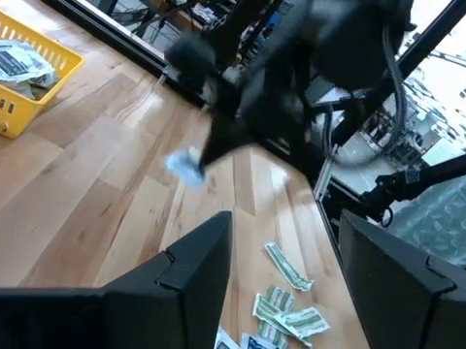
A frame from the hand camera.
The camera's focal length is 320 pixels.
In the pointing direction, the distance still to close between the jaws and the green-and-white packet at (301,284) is 264 millimeters.
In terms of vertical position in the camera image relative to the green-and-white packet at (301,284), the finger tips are further up.
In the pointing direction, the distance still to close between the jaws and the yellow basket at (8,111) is 193 millimeters.
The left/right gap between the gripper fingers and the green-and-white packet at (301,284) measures 48 millimeters to the right.
